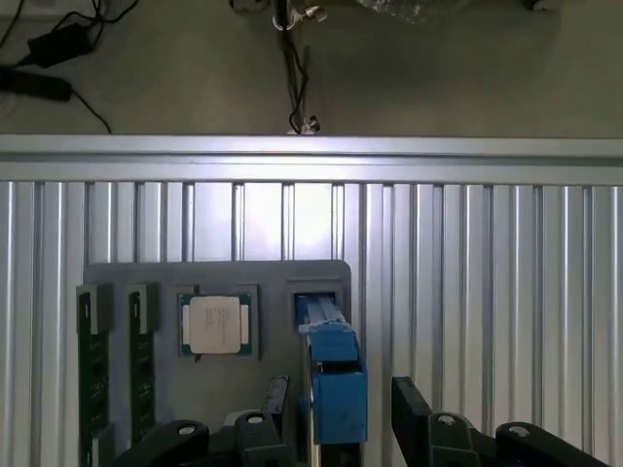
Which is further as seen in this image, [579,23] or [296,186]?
[579,23]

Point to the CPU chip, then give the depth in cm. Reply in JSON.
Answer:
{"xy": [217, 325], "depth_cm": 27.5}

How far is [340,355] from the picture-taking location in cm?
14.0

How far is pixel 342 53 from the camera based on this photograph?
1159 mm

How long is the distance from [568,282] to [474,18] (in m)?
1.157

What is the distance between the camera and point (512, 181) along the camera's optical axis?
0.304 meters

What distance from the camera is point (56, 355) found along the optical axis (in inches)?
11.73

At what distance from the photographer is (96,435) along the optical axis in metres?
0.271

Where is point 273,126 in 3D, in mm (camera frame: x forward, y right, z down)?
(1173, -115, -340)

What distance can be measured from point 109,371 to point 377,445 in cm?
21.4

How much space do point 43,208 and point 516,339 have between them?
390mm

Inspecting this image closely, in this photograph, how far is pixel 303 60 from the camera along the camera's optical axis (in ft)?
3.811

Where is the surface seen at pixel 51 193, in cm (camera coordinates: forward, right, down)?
(30.2, -20.7, -3.6)

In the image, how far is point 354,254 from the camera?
303 mm

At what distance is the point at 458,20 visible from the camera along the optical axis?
45.87 inches

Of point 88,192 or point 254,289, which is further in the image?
point 88,192

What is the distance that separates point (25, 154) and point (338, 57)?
103.1 centimetres

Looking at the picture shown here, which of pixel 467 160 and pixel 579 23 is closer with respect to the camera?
pixel 467 160
